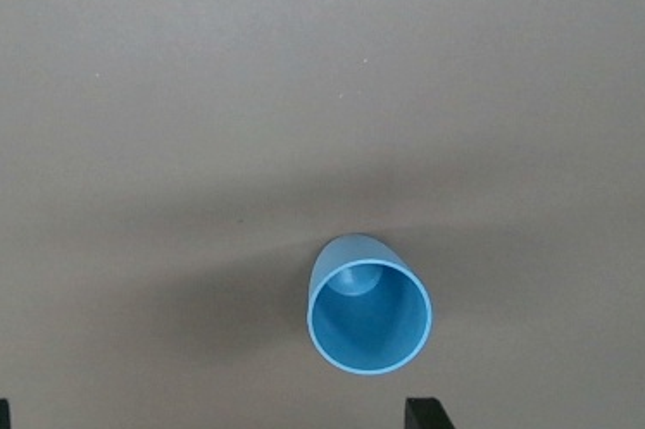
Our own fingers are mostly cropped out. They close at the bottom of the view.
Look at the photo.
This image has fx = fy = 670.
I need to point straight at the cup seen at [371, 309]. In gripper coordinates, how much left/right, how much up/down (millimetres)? 100 millimetres to the right, 80 millimetres down
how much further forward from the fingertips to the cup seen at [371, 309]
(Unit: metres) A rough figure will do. ~0.34 metres
